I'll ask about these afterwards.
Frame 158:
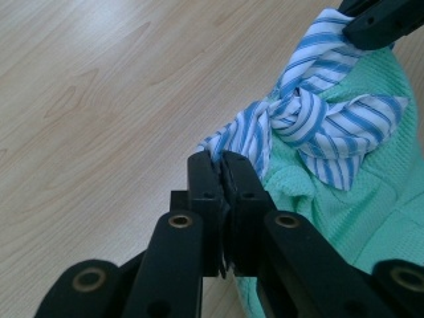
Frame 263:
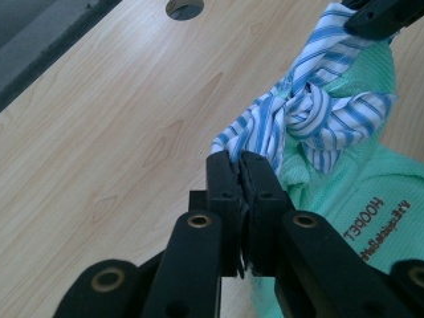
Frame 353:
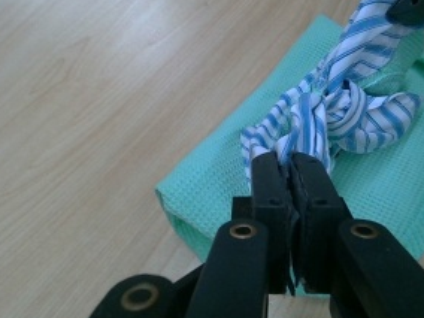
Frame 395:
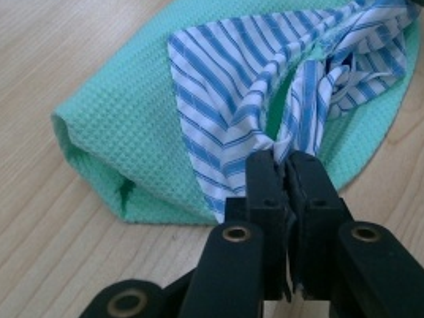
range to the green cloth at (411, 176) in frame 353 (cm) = 16
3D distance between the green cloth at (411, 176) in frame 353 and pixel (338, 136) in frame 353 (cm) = 5
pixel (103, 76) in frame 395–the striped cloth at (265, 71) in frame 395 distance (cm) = 7
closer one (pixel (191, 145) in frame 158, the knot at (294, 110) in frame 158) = knot at (294, 110) in frame 158
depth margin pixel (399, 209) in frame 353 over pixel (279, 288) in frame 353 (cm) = 8
